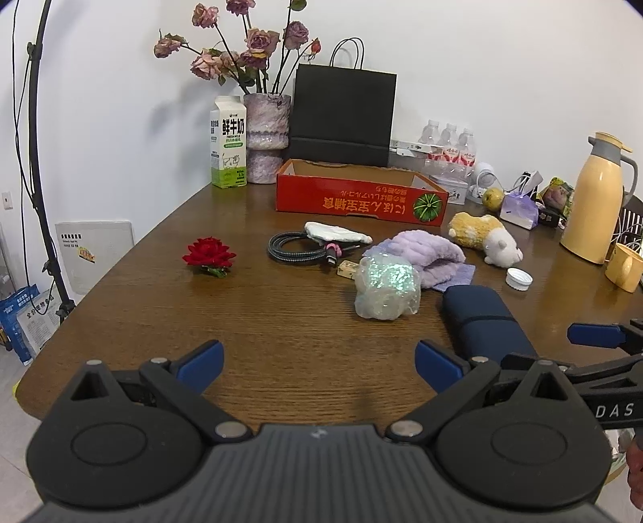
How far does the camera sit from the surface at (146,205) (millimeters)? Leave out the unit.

886

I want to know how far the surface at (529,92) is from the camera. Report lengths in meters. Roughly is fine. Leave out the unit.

0.73

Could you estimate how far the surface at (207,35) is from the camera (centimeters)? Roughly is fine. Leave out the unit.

65

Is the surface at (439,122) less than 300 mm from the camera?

no

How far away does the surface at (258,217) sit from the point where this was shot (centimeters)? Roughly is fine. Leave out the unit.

52

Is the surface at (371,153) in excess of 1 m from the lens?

no

